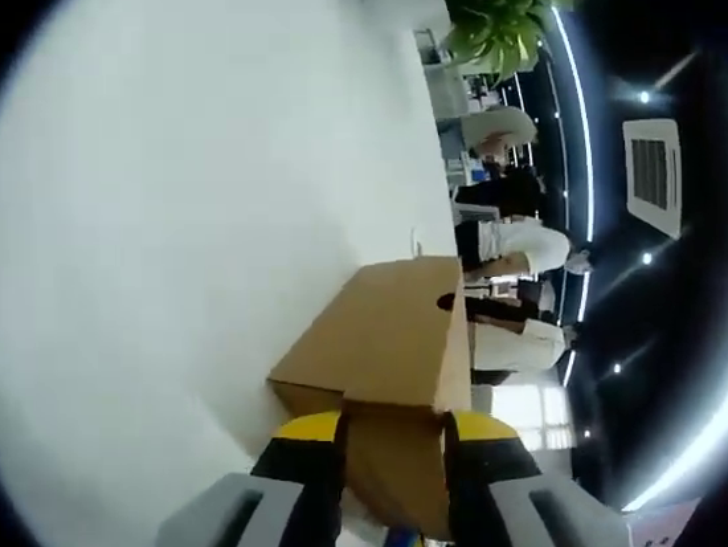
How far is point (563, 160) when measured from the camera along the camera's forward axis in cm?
380.8

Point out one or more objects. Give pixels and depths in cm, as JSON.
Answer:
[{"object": "brown shoe box", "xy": [396, 367], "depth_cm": 12.1}, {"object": "white table", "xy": [176, 262], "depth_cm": 9.8}]

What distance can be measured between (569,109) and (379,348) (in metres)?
5.17

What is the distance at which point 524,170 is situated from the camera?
2.21m

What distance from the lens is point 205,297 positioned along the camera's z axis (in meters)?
0.11

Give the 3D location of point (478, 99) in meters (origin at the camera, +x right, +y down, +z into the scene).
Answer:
(2.242, -3.643, 4.619)

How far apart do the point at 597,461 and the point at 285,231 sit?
5.25 metres

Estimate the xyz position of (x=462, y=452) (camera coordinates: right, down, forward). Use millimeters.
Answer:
(30, 56, 71)

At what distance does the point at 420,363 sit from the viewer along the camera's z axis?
0.388 ft

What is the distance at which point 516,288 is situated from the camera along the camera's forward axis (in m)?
3.33

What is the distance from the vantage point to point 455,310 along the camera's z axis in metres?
0.17

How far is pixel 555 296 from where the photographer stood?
16.716 ft

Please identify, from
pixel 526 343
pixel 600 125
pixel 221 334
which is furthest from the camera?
pixel 600 125

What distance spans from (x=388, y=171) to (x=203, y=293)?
0.981 ft

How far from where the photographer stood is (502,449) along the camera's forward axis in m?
0.07

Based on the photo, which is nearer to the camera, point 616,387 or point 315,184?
point 315,184

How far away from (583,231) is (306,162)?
5.14m

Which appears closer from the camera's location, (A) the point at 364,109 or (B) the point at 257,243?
(B) the point at 257,243
